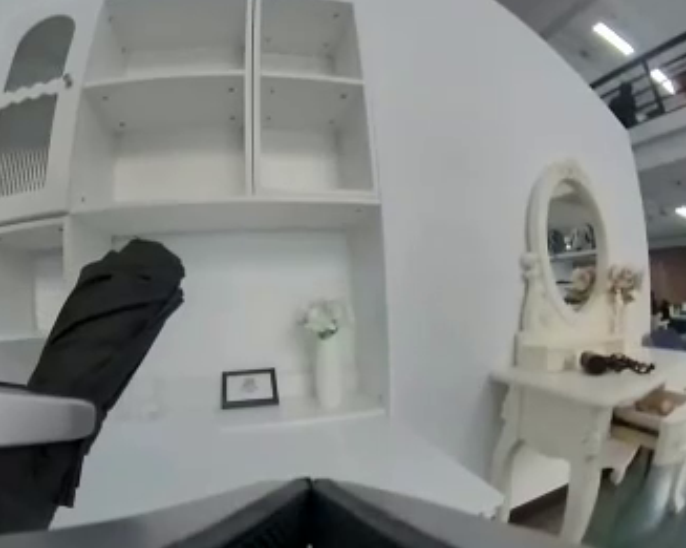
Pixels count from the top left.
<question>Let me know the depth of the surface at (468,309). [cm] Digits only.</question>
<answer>109</answer>
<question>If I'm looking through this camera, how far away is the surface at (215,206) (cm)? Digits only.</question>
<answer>66</answer>
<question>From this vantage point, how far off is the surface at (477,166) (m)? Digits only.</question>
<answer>1.16</answer>
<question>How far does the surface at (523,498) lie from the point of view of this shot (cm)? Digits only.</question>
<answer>118</answer>
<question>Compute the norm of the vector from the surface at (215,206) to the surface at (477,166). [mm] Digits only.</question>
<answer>967</answer>
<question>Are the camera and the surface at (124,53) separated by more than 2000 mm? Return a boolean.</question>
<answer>false</answer>
